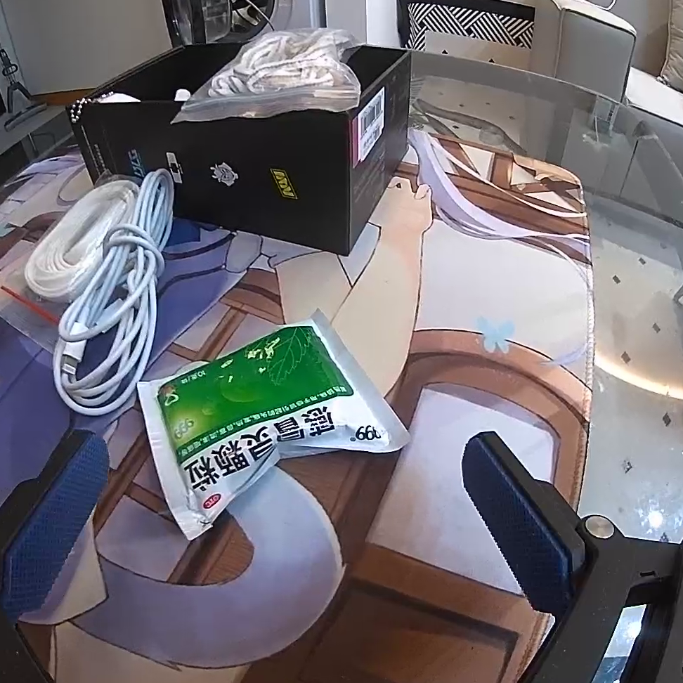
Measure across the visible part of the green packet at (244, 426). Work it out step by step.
Physical size ≈ 7.9 cm
Opposite edges: (155, 465), (365, 374)
Size in pixels = √((365 - 155)² + (465 - 374)²) = 229 px
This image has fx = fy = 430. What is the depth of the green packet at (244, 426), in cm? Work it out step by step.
Depth = focal length · physical size / size in pixels = 430 · 7.9 / 229 = 14.8 cm
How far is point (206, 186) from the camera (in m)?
0.211
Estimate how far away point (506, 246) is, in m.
0.201
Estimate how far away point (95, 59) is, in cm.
157.2
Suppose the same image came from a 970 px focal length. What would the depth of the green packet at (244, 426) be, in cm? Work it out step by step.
Depth = focal length · physical size / size in pixels = 970 · 7.9 / 229 = 33.5 cm
